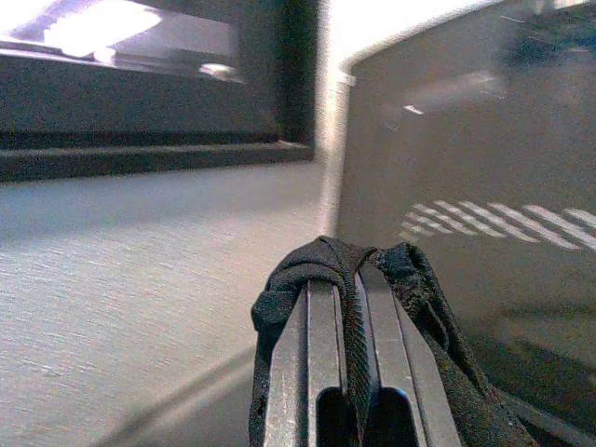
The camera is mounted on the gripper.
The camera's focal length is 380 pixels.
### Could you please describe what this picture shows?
A metallic gripper with dark fabric draped over it is in front of a blurry white surface and a large grey panel with a row of light slots or stripes.

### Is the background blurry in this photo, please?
Yes, it is blurry.

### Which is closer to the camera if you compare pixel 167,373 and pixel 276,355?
pixel 276,355

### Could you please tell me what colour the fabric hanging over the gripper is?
The fabric is black or very dark.

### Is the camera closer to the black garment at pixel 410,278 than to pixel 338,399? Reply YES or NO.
NO

